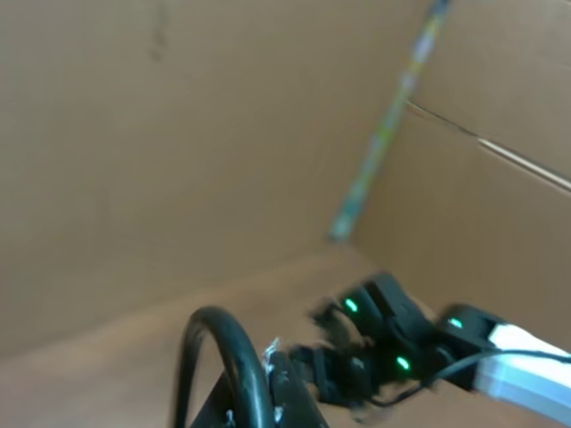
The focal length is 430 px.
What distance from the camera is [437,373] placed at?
429 millimetres

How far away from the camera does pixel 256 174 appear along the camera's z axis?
34.84 inches

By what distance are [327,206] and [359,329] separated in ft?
2.204

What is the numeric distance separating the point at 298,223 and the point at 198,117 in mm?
493

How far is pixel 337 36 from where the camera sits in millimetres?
810

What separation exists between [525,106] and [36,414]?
105.9 cm

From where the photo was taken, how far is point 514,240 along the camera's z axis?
3.198ft

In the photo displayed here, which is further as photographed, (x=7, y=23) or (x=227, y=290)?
(x=227, y=290)

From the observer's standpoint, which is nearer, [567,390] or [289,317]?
[567,390]

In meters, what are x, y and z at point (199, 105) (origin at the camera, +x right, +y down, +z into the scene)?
(-0.139, -0.174, 0.685)

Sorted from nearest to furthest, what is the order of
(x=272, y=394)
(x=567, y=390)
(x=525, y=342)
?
(x=272, y=394) < (x=567, y=390) < (x=525, y=342)

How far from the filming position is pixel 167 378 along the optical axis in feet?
2.503

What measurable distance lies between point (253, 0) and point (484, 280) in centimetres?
81.2

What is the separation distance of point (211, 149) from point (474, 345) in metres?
0.520

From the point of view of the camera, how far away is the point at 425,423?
2.766 ft

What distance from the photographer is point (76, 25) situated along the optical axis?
1.615 ft

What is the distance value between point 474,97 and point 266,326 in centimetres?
68.1

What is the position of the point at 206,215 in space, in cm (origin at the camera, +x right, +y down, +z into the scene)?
(-15.9, 0.3, 84.9)

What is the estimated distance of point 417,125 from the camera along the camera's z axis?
42.36 inches

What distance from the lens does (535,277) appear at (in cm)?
96.0

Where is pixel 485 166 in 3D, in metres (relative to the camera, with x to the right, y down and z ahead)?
(0.447, -0.107, 0.983)

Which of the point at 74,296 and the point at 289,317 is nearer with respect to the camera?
the point at 74,296

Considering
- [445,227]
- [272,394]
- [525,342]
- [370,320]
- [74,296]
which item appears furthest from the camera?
[445,227]
